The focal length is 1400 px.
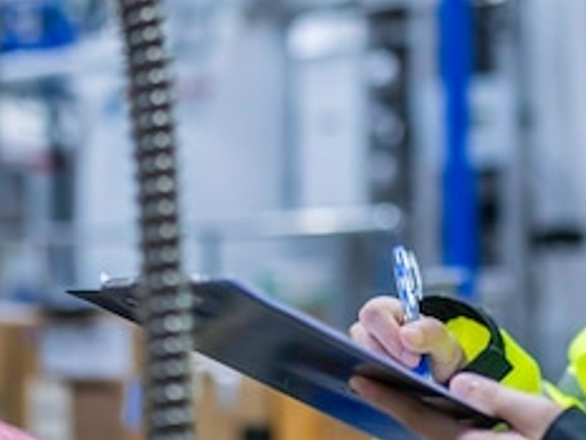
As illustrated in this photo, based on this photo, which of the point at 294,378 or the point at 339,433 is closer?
the point at 294,378

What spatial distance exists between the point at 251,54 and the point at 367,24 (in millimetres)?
388

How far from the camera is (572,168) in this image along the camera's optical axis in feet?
12.7

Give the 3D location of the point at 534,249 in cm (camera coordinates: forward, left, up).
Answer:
(388, -67, -8)

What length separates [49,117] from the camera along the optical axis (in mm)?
5797

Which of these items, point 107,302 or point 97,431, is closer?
point 107,302

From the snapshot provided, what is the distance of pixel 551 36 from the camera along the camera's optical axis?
3.85 m

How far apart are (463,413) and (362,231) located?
2.14 metres

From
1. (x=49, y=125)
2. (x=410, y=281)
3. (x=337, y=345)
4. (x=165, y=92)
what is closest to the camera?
(x=165, y=92)

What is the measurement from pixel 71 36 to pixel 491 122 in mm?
1772

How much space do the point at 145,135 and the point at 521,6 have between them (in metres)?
3.41

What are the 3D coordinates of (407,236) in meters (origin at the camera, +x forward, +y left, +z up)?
(3.99, -0.33, -0.05)

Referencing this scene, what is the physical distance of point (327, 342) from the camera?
66 centimetres

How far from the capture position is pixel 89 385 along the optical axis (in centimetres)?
277

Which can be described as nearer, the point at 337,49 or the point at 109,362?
the point at 109,362

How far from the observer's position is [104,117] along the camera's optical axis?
478cm

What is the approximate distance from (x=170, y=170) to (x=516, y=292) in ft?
10.5

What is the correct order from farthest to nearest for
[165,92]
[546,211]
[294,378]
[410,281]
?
[546,211] → [410,281] → [294,378] → [165,92]

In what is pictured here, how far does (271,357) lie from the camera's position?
75cm

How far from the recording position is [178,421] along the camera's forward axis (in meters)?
0.46

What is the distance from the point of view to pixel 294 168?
13.9 feet

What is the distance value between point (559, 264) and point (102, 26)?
6.17 feet

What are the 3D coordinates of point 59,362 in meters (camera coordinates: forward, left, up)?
(3.03, 0.50, -0.30)
